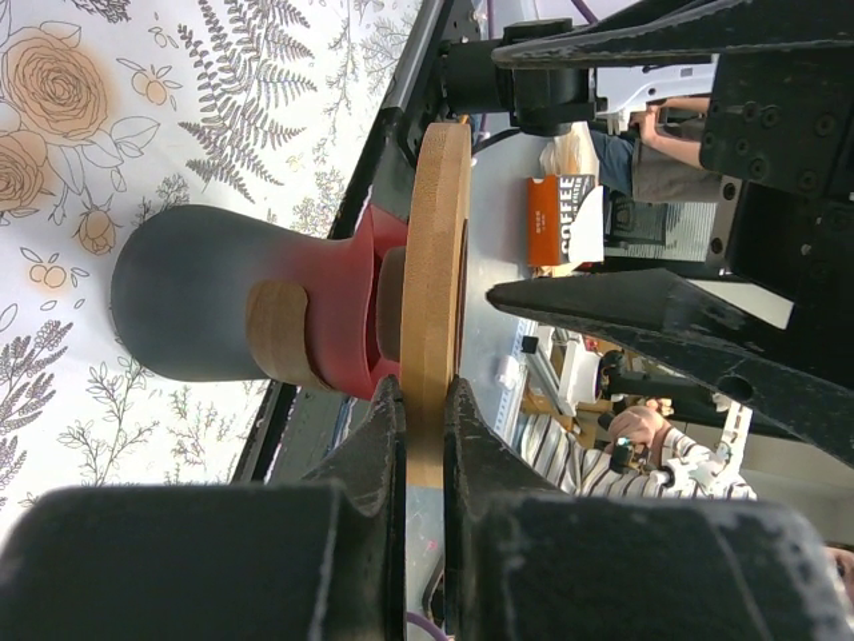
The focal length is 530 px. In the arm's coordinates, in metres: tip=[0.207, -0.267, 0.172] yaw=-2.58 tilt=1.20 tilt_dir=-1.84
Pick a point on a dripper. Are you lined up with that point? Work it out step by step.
Dripper: pixel (342, 301)
Where the gripper would land if it went straight down: (82, 334)
Offset right in the picture ≈ 0.024 m
Offset up in the picture ≈ 0.019 m
Picture right, in the arm's axes = (cos(yaw), sin(yaw)) = (cos(-2.58), sin(-2.58)) = (-0.846, -0.533)
Picture up, in the arm's axes = (-sin(yaw), cos(yaw)) = (0.533, -0.846)
Move = offset right × picture right + offset up × picture up = 0.024 × (-0.846, -0.533) + 0.019 × (0.533, -0.846) = (-0.010, -0.029) m
New position = tip + move = (0.207, -0.267) + (-0.010, -0.029) = (0.197, -0.296) m
Distance to move = √((-0.010)² + (-0.029)²) = 0.031 m
Lined up (within 0.02 m)? 0.031 ≥ 0.02, so no
